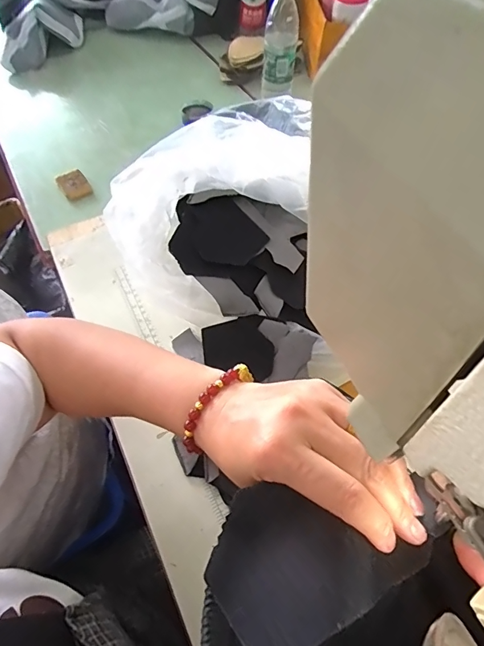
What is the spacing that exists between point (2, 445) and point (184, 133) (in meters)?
0.35

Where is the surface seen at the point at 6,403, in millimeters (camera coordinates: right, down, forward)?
(-170, 58, 300)

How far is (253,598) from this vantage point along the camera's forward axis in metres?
0.20

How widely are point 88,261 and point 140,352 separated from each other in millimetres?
331

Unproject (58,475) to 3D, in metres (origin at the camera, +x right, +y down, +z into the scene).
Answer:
(-0.207, 0.172, 0.468)

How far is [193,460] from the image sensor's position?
430mm

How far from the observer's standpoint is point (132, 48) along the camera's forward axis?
99.5 cm

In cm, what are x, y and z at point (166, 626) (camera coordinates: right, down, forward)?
(-8.7, 35.1, 48.1)

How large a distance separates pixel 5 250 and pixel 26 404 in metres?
0.70

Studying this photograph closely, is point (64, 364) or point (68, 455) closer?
point (64, 364)

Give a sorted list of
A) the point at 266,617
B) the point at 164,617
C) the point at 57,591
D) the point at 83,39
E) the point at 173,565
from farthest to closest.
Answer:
the point at 83,39
the point at 164,617
the point at 173,565
the point at 57,591
the point at 266,617

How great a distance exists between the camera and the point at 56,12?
1005 mm

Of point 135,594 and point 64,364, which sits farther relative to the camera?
point 135,594

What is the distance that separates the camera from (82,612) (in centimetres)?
27.9

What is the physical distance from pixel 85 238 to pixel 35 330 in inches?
11.66

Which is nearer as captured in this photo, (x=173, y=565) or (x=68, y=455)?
(x=173, y=565)

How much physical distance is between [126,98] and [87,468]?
2.585 ft

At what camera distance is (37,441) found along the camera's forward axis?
448 millimetres

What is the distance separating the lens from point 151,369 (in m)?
0.31

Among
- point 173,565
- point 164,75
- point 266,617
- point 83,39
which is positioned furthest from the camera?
point 83,39

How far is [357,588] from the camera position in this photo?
199 millimetres

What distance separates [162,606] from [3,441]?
1.097 ft

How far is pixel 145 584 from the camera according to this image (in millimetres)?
513
